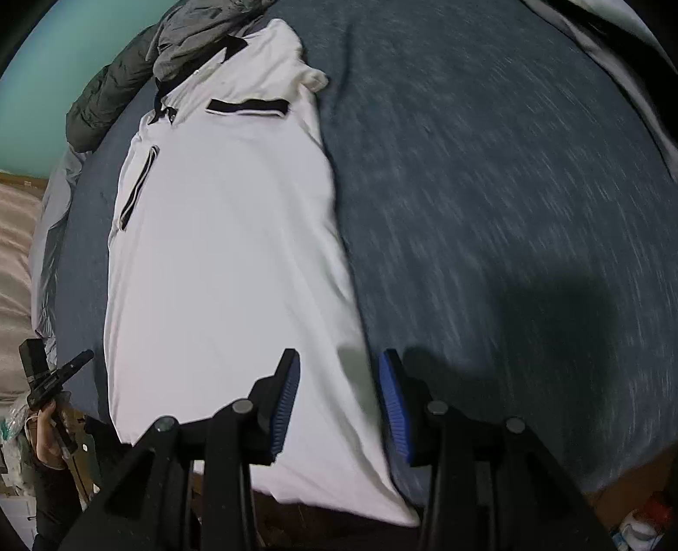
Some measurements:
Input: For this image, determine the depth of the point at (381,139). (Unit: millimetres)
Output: 180
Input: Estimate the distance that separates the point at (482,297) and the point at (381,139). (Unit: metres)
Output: 0.133
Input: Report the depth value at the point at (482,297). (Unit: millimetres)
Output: 128
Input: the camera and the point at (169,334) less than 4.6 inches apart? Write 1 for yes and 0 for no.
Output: 0
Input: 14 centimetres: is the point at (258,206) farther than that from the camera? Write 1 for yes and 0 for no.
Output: 1
